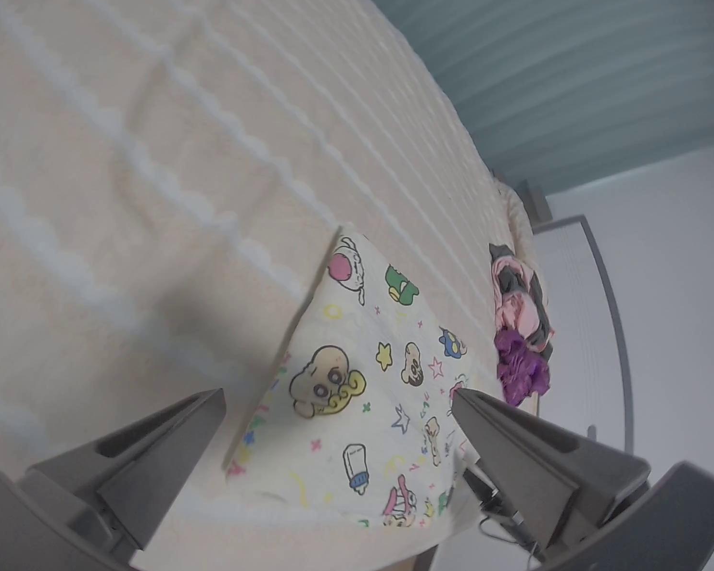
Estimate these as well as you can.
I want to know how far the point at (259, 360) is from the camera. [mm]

148 millimeters

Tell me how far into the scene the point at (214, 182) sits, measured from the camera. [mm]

146 millimeters

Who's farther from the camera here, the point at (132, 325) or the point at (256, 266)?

the point at (256, 266)

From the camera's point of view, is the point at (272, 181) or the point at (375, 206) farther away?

the point at (375, 206)

